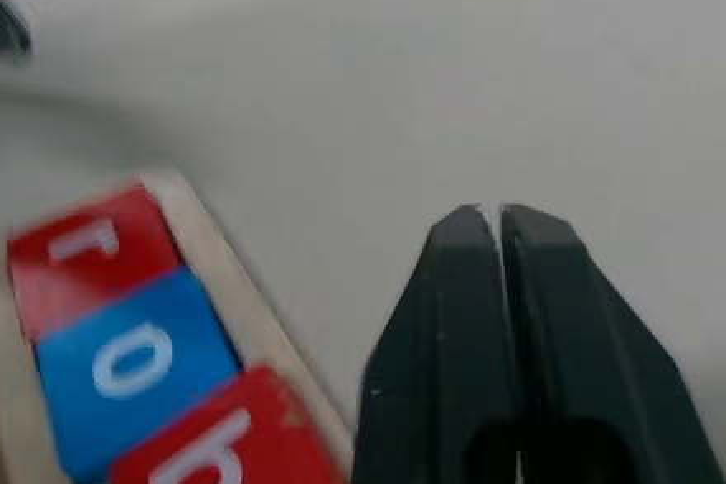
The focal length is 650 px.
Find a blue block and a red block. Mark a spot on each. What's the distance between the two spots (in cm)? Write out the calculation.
Blue block: at (136, 362), depth ~ 11.9 cm
Red block: at (240, 478), depth ~ 10.2 cm
Offset in the image plane ~ 2.7 cm
Depth offset = 11.9 - 10.2 = 1.7 cm
Distance = sqrt(offset in the image plane**2 + depth offset**2) = sqrt(2.7**2 + 1.7**2) = 3.2 cm
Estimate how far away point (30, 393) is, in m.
0.12
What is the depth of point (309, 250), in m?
0.14
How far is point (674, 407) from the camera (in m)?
0.06
